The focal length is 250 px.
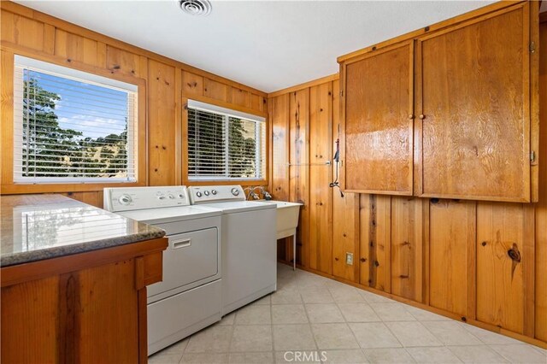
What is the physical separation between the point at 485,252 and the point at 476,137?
0.90m

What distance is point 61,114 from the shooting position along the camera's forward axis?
185 centimetres

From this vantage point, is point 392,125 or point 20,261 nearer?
point 20,261

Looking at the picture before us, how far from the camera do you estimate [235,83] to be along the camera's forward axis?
3016 mm

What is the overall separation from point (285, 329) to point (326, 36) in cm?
235

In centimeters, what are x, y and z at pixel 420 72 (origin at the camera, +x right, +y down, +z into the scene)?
(117, -87, 198)

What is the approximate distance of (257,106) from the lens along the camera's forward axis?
3344mm

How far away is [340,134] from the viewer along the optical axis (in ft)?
8.08

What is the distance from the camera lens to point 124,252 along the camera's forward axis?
713mm

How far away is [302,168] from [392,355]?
2051 mm

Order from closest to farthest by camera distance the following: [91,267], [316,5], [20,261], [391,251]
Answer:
1. [20,261]
2. [91,267]
3. [316,5]
4. [391,251]

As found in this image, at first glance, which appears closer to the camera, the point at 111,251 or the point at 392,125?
the point at 111,251

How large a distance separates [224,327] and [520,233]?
2.30 metres

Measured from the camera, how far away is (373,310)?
2.18 meters

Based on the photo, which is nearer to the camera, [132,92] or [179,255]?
[179,255]

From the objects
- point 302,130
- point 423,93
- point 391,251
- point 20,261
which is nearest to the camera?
point 20,261

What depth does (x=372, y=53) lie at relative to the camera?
2.22 m

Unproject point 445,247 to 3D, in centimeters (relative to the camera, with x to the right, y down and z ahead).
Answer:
(144, 55, 209)

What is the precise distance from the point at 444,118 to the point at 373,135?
0.54 m

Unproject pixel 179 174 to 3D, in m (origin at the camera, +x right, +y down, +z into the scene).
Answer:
(-0.94, -0.07, 2.49)

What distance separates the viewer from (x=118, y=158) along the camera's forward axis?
214 cm

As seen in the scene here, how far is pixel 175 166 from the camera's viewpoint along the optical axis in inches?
97.3

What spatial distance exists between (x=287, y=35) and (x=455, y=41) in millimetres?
1241
